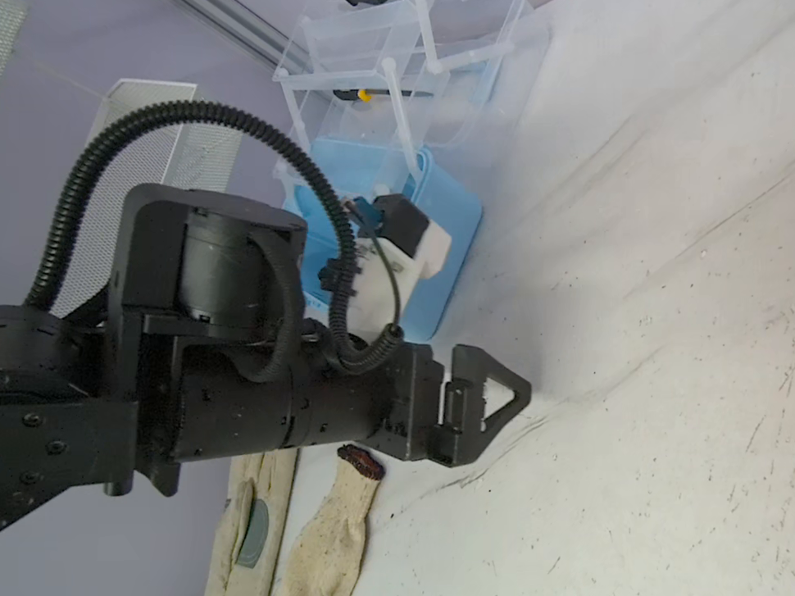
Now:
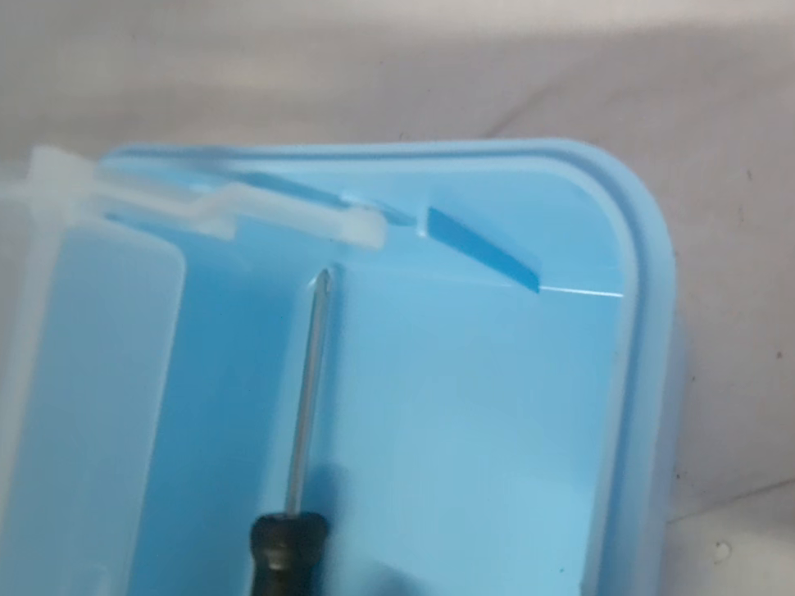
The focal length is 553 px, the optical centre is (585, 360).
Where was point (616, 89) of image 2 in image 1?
[650, 123]
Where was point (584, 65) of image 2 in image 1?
[638, 118]
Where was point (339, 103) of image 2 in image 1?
[545, 163]
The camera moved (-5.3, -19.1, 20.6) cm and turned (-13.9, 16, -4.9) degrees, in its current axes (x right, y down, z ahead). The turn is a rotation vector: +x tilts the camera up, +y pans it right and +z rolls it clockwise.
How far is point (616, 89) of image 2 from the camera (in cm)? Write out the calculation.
In image 1: (650, 123)
Lens distortion: small, but non-square pixels can throw off triangulation
Depth ~ 16.7 cm
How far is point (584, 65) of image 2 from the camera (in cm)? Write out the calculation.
In image 1: (638, 118)
Lens distortion: small, but non-square pixels can throw off triangulation
Depth ~ 17.1 cm
